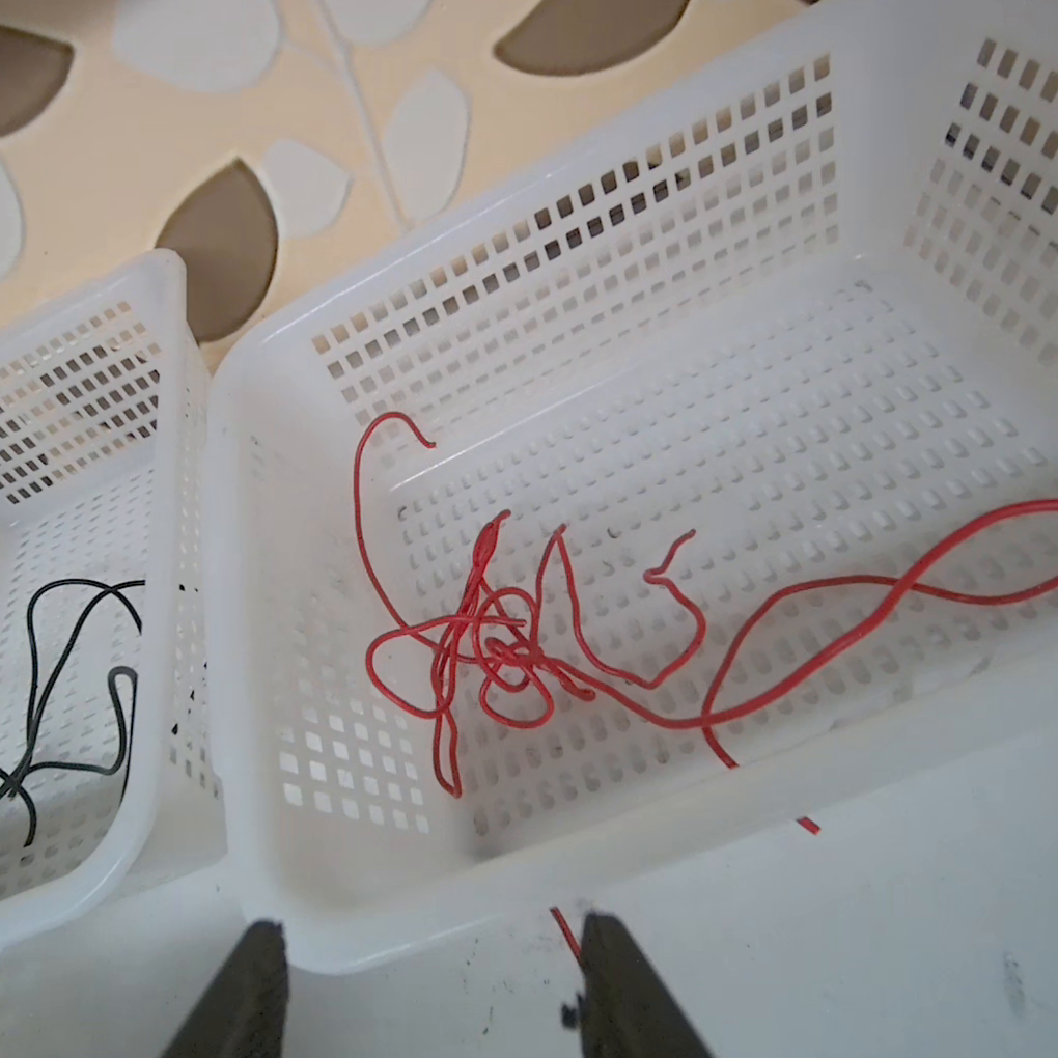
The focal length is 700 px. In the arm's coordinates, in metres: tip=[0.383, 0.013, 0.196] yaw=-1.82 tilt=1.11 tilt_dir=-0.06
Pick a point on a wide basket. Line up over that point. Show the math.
Wide basket: pixel (991, 247)
Where the gripper would land: (625, 1028)
Error right in the image ≈ 0.192 m
Error up in the image ≈ 0.242 m
Image right, in the arm's axes = (cos(yaw), sin(yaw)) = (cos(-1.82), sin(-1.82)) = (-0.247, -0.969)
Image up, in the arm's axes = (-sin(yaw), cos(yaw)) = (0.969, -0.247)
Move = error right * image right + error up * image up = 0.192 * (-0.247, -0.969) + 0.242 * (0.969, -0.247) = (0.187, -0.246) m
Goal = tip + move = (0.383, 0.013) + (0.187, -0.246) = (0.570, -0.233) m
Distance to move = sqrt(0.187^2 + (-0.246)^2) = 0.309 m
Lined up already (within 0.02 m)? 0.309 >= 0.02, so no
